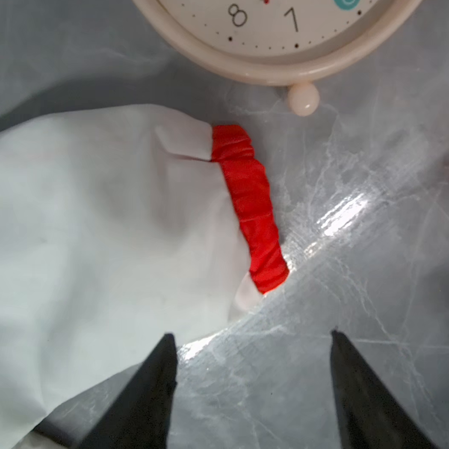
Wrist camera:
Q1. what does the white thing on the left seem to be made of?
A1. fabric or soft cloth

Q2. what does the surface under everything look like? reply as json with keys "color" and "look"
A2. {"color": "grey", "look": "shiny, marble-like with pale veins"}

Q3. What's the left-right and up-down distance between where the gripper is pointing and the clock @ (288, 3)? Reply in plain English.
A3. Lining up the fingers on the clock @ (288, 3) means moving them 1.7 centimeters right and 9.7 centimeters up.

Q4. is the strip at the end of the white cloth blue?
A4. no, the strip at the end of the white cloth is red.

